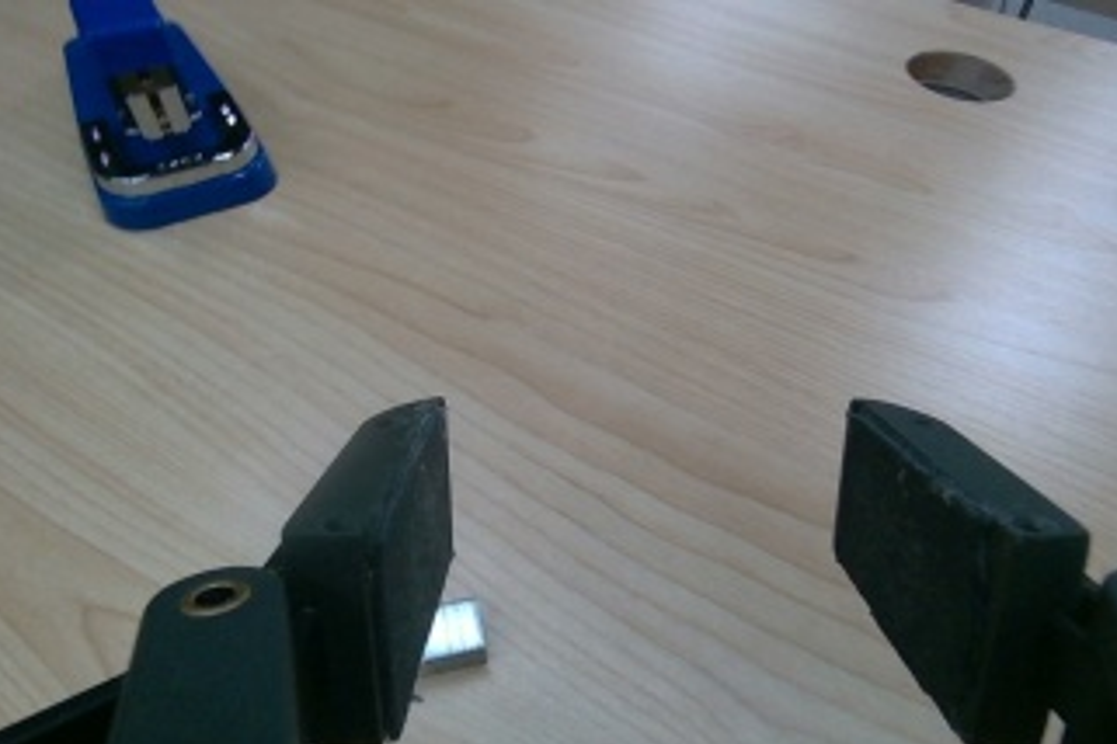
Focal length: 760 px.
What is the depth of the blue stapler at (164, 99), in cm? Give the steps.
True span ≈ 5.1 cm
Edges: (77, 126), (220, 83)
Apparent span = √((220 - 77)² + (126 - 83)²) = 149 px
Distance = focal length × true span / apparent span = 760 × 5.1 / 149 = 26.0 cm
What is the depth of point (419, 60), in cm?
33.5
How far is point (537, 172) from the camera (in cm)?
28.4
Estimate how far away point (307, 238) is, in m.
0.256
